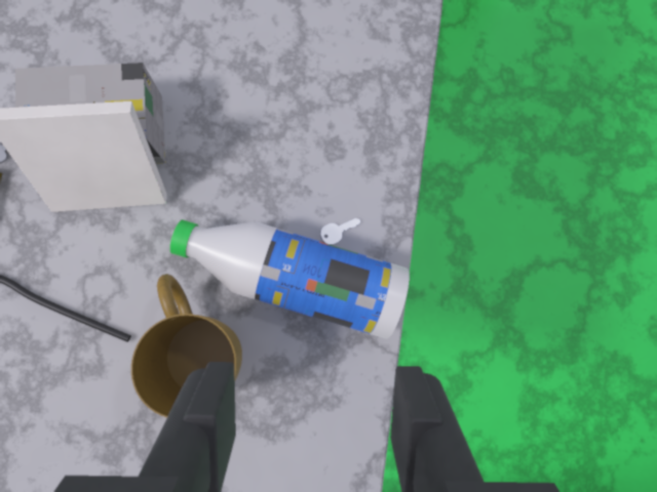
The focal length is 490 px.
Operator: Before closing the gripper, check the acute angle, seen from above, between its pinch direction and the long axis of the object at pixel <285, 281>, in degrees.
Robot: 15
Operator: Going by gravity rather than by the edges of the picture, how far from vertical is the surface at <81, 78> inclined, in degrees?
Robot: 90
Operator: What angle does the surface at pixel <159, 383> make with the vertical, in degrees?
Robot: 3
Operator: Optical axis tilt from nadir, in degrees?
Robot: 10
